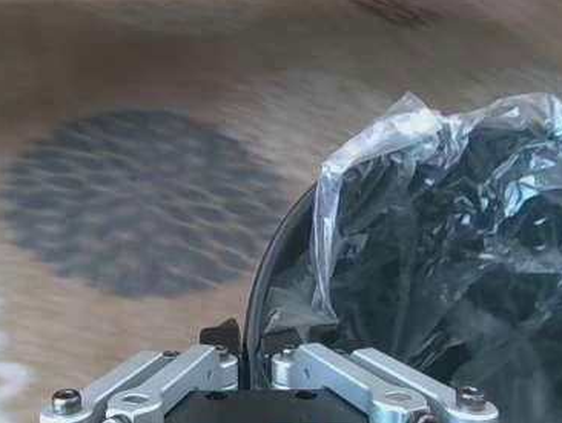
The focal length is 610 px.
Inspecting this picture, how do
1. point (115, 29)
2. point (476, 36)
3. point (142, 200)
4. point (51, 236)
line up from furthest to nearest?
1. point (476, 36)
2. point (115, 29)
3. point (142, 200)
4. point (51, 236)

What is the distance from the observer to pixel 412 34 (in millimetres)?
1289

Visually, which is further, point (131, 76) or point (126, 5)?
point (126, 5)

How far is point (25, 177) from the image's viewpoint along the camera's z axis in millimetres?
768

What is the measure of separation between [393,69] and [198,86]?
1.253 ft

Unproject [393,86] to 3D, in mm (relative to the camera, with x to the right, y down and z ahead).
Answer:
(199, -222, 1104)

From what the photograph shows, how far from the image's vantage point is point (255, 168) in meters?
0.86

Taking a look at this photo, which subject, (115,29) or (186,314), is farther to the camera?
(115,29)

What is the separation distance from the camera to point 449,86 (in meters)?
1.13

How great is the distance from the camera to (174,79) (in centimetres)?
101.1

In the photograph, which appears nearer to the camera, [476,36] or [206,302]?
[206,302]

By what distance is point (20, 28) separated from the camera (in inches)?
41.96

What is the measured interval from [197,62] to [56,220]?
462mm

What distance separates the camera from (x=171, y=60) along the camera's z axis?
3.475 feet

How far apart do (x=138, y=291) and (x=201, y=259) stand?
0.09m

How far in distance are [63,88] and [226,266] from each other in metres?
0.45

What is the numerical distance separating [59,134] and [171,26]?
0.41 metres

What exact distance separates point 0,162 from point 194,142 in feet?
0.90

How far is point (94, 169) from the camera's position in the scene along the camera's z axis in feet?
2.63

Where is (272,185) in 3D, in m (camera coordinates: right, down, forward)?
(-0.013, -0.036, 0.841)

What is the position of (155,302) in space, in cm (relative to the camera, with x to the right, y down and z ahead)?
(-13.7, 9.9, 65.5)

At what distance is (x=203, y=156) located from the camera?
864 millimetres

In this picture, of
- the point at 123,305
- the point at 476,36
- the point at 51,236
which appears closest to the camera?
the point at 123,305
